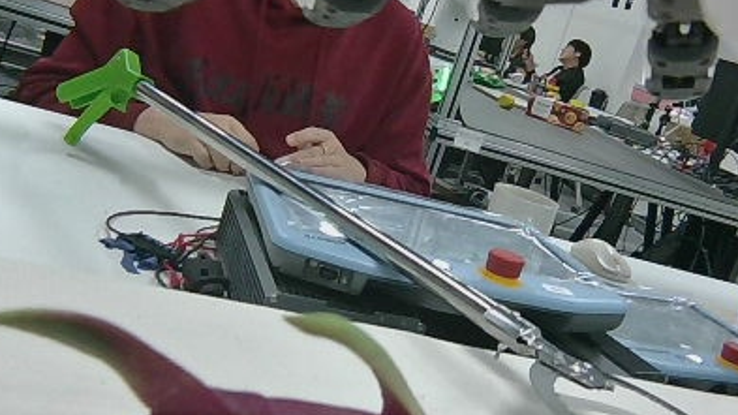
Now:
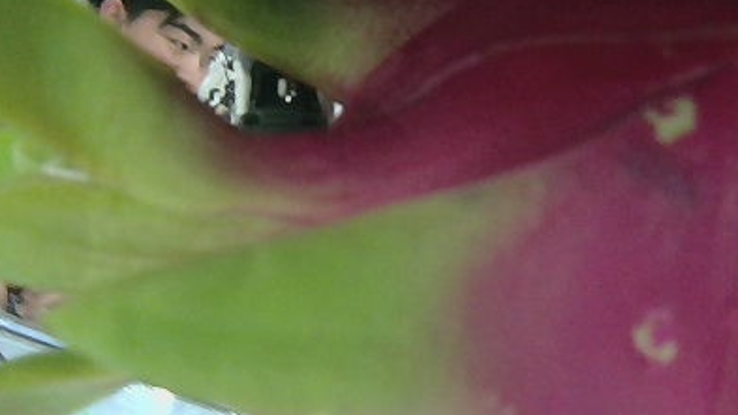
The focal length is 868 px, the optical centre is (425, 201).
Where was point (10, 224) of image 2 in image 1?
out of view
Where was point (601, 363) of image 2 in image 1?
out of view
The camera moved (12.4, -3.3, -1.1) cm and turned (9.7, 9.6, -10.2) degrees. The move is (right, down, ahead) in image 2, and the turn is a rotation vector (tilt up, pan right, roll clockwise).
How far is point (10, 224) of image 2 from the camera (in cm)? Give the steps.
In image 1: out of view, so can't triangulate
Depth ≈ 10.0 cm
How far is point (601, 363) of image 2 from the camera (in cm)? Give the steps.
In image 1: out of view, so can't triangulate
Depth ≈ 8.3 cm
